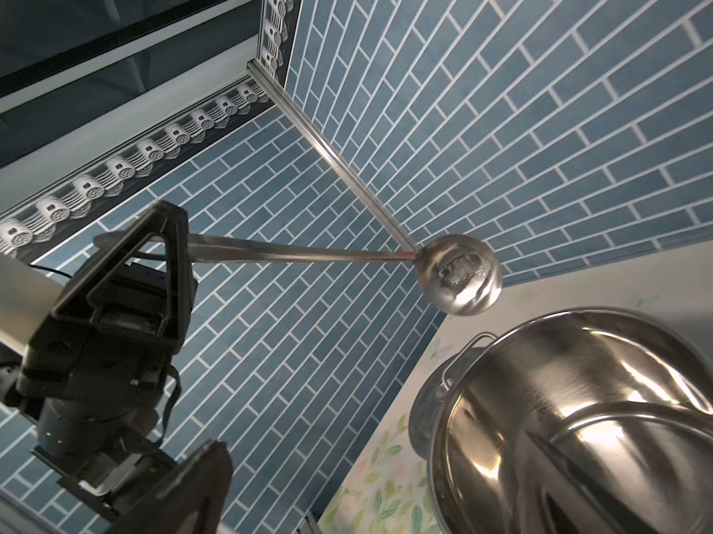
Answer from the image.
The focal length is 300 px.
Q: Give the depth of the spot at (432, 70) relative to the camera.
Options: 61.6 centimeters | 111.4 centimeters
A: 61.6 centimeters
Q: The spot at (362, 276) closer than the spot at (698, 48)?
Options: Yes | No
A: No
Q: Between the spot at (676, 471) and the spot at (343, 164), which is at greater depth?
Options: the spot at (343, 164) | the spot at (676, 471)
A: the spot at (343, 164)
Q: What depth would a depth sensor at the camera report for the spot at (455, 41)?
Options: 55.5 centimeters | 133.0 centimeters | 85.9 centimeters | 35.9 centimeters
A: 55.5 centimeters
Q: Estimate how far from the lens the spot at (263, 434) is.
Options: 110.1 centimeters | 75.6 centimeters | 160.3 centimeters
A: 75.6 centimeters
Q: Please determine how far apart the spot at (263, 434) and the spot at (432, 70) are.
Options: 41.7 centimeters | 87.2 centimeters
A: 87.2 centimeters
